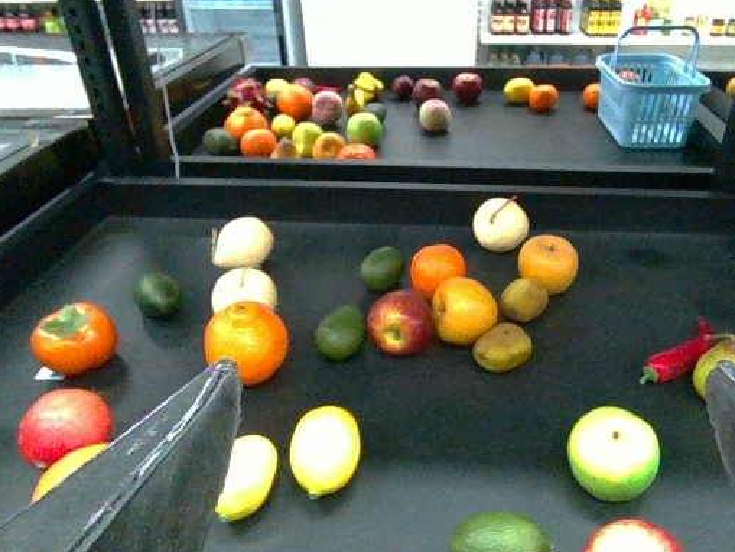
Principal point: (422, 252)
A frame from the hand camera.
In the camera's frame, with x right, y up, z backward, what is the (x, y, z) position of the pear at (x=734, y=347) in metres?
(0.342, -0.104, -0.624)

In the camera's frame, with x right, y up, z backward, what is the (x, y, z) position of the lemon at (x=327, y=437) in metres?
(-0.090, -0.175, -0.543)

